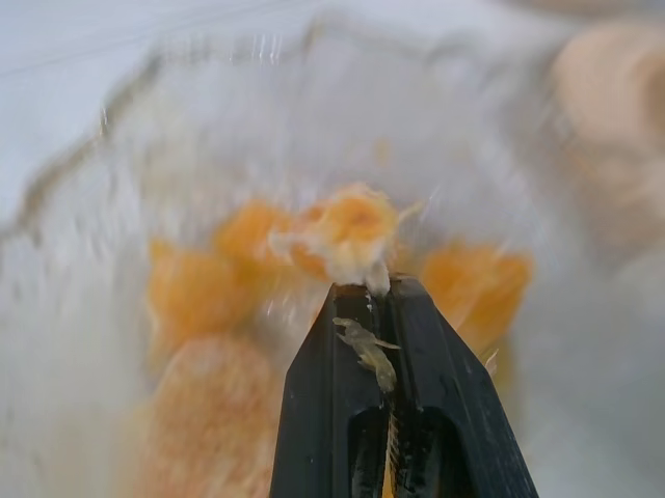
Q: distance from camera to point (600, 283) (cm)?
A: 16.5 cm
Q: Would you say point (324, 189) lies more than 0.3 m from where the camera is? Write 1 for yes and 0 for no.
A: 0
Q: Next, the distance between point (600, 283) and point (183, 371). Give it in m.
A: 0.162 m
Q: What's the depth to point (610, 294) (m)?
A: 0.164 m
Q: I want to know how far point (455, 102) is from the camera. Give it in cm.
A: 18.6 cm
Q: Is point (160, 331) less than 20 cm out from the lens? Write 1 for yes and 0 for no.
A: 1
